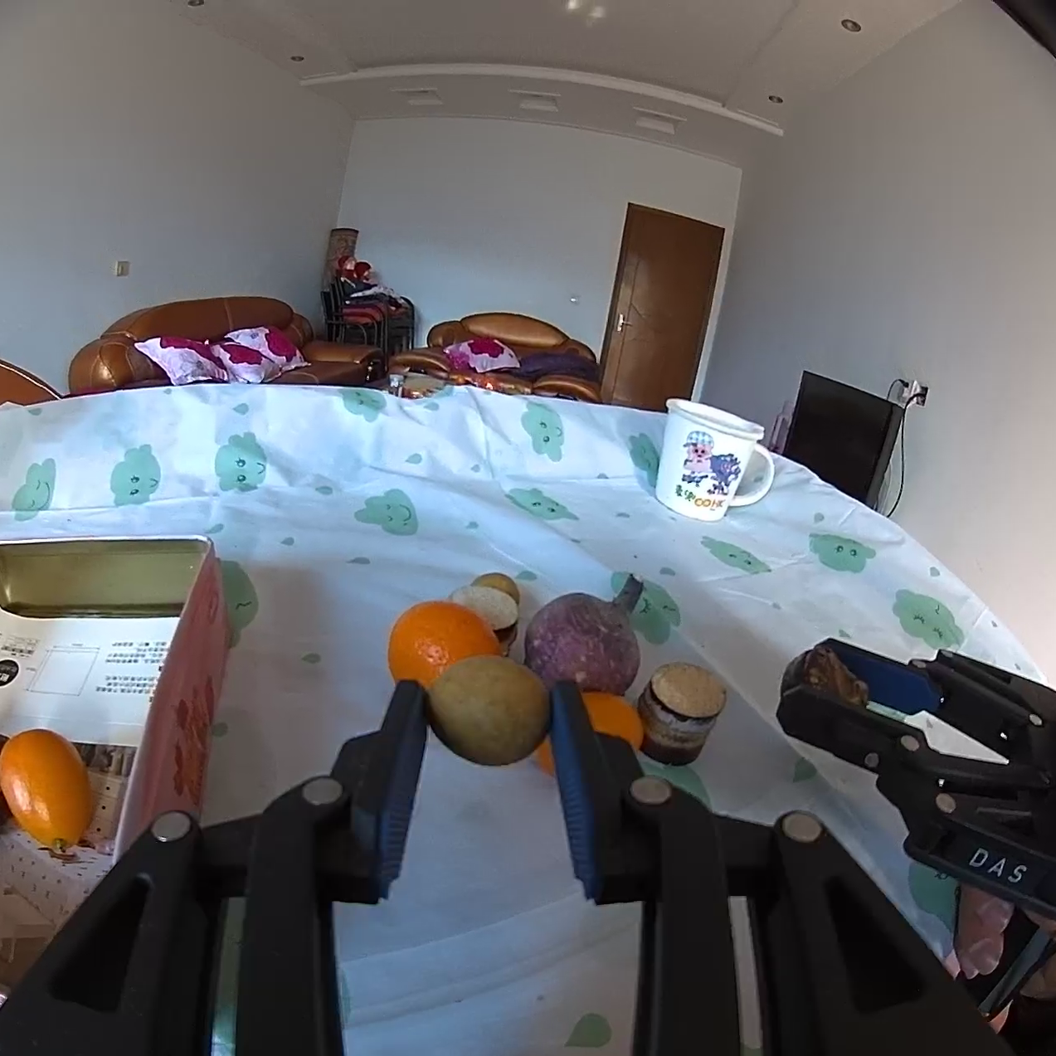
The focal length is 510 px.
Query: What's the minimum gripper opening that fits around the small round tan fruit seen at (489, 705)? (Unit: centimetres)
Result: 3 centimetres
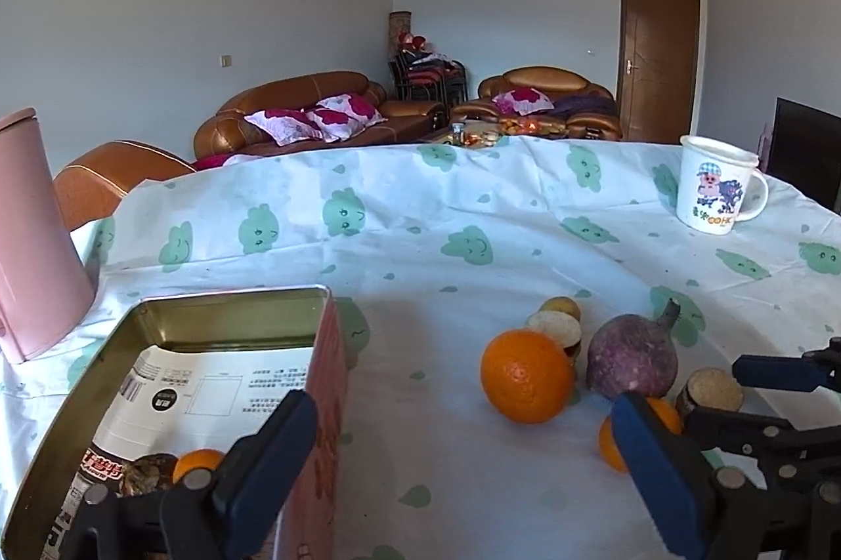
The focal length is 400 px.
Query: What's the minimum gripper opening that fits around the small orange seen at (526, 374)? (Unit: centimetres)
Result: 4 centimetres
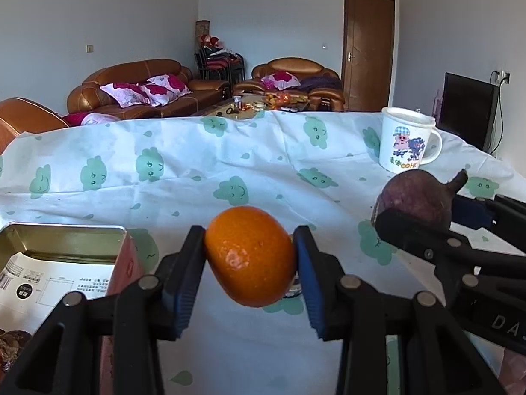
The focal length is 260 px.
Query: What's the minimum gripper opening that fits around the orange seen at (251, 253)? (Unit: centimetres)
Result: 3 centimetres
